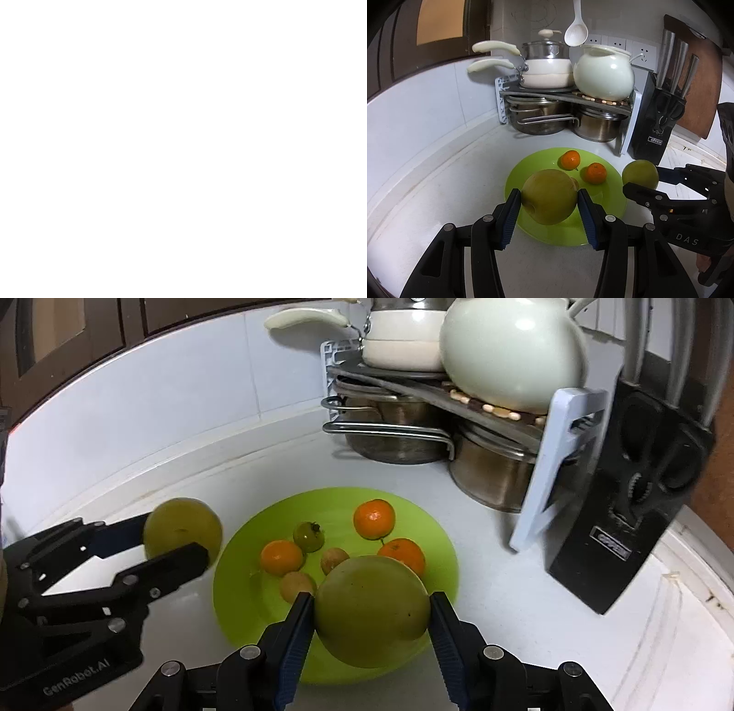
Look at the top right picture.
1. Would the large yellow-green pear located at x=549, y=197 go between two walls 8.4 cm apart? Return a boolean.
True
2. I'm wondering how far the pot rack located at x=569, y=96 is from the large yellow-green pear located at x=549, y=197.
Approximately 27.8 cm.
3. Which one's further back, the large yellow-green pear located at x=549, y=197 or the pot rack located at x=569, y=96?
The pot rack.
